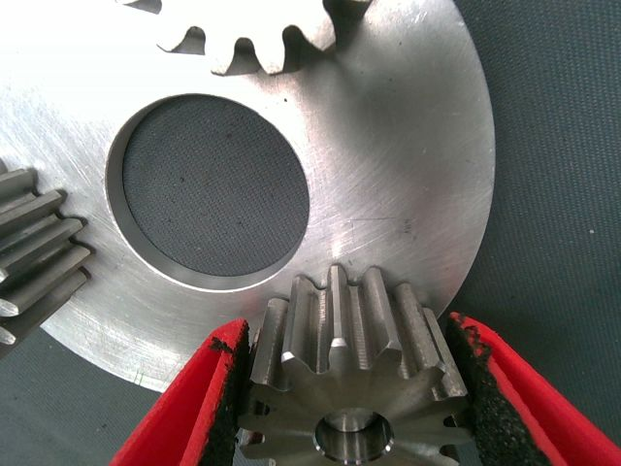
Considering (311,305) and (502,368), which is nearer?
(502,368)

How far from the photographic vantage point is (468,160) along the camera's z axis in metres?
0.087

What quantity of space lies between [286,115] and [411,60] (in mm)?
29

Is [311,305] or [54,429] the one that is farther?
[54,429]

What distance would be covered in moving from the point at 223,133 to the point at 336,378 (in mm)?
64

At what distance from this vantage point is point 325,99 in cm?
8.3

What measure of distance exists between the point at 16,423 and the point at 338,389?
0.472 ft

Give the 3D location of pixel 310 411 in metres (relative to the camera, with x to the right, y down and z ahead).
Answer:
(-0.001, 0.039, 0.078)

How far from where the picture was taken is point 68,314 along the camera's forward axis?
110 millimetres

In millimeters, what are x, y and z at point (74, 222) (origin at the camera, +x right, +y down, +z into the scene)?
(-61, -1, 93)

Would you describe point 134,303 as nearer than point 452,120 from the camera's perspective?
No

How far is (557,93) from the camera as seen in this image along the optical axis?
8.7 centimetres

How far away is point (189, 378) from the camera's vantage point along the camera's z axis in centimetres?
7.1

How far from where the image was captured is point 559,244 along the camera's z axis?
0.338ft

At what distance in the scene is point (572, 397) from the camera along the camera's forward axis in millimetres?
126

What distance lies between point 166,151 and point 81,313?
56 millimetres

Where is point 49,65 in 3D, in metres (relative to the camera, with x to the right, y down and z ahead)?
(-0.059, -0.036, 0.081)

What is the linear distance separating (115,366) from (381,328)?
9.1cm

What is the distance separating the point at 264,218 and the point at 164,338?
0.161 ft

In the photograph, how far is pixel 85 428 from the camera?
14.2 cm

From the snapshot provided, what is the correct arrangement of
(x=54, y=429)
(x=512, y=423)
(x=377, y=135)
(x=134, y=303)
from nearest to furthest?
(x=512, y=423) → (x=377, y=135) → (x=134, y=303) → (x=54, y=429)

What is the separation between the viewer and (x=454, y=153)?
0.086 m

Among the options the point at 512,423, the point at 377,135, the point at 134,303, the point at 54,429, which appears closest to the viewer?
the point at 512,423
